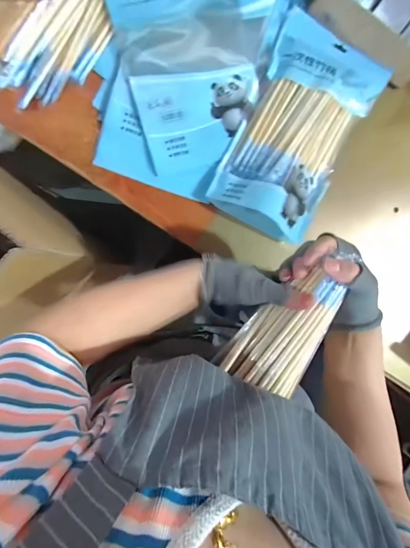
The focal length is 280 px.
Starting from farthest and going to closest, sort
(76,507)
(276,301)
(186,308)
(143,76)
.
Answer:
1. (143,76)
2. (186,308)
3. (276,301)
4. (76,507)

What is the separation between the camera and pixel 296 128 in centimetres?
43.4

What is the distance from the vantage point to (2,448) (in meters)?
0.154

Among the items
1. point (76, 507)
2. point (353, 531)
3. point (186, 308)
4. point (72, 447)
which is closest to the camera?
point (76, 507)

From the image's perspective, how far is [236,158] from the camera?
0.441m

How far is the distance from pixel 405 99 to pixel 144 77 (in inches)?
23.54

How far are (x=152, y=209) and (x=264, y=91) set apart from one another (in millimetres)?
259

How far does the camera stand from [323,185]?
45.3 centimetres

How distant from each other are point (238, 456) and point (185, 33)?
54.6 cm

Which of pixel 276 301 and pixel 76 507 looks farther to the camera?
pixel 276 301

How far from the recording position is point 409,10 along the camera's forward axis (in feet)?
1.396

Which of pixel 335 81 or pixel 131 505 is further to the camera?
pixel 335 81

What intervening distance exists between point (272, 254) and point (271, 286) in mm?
191

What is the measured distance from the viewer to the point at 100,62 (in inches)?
17.02

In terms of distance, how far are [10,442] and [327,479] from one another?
0.731 feet

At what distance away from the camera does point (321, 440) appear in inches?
9.72

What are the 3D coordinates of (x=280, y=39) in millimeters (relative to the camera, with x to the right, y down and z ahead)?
(123, -379, 454)

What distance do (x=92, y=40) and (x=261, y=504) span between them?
0.593 metres

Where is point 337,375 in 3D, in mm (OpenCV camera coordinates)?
(163, 124, 345)

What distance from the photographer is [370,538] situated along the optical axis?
19.5 centimetres

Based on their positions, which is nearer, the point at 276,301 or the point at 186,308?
the point at 276,301

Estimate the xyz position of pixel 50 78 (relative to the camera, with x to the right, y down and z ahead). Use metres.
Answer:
(-0.231, -0.291, 0.421)

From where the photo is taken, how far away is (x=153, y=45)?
0.425 m
